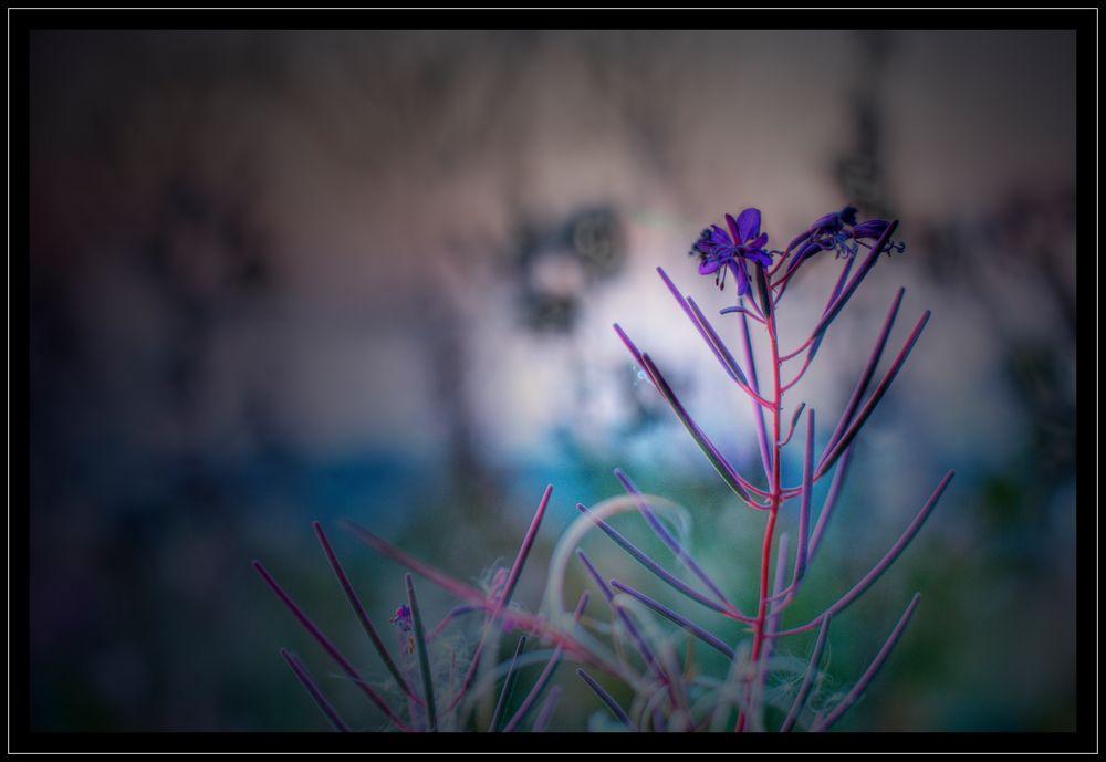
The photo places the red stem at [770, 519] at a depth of 325 mm.
